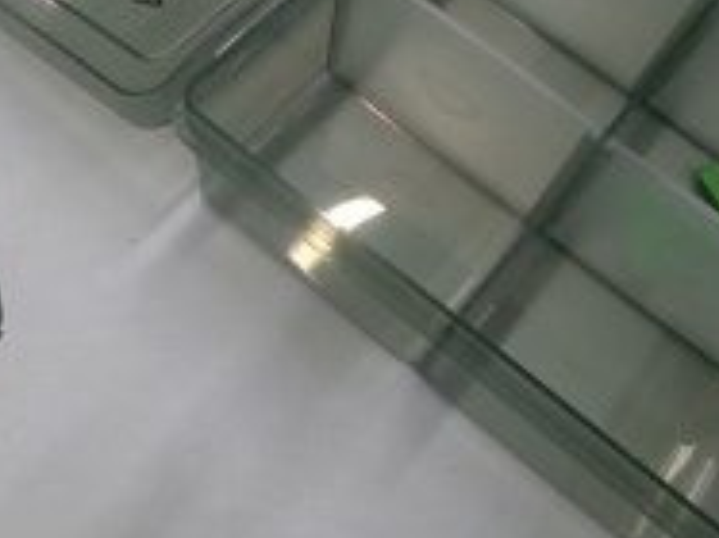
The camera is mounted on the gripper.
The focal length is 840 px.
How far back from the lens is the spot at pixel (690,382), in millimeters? About 184 mm.
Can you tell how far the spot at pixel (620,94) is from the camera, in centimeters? About 21.1 cm.
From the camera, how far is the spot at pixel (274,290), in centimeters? About 18.1 cm.
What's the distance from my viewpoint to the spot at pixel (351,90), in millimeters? About 202 mm.
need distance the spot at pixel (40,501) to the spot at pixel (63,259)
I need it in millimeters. About 50 mm.
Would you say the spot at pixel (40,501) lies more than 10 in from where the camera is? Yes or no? No.
